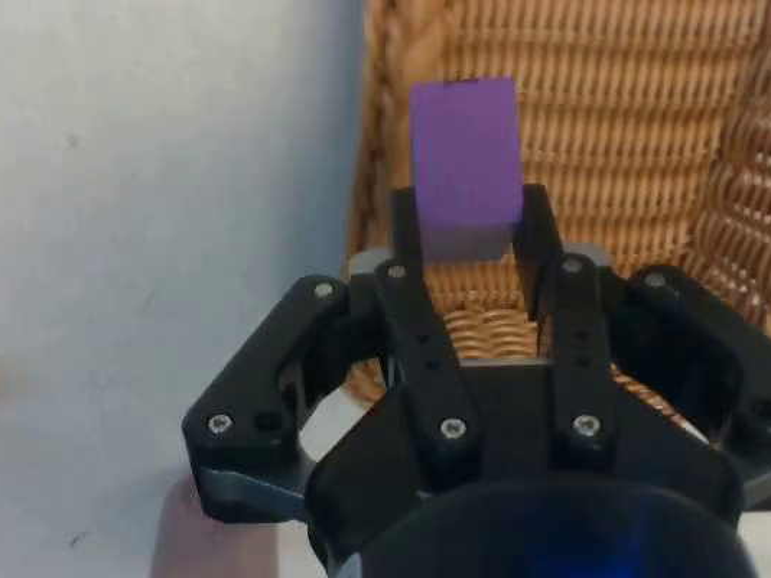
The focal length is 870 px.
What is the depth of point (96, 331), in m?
0.429
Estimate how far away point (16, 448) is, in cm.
47.2
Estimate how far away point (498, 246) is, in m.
0.222
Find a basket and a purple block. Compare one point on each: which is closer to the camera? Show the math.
Basket: pixel (628, 130), depth ≈ 37.8 cm
Purple block: pixel (465, 161), depth ≈ 21.2 cm
Comparison: 21.2 < 37.8
Closer: purple block
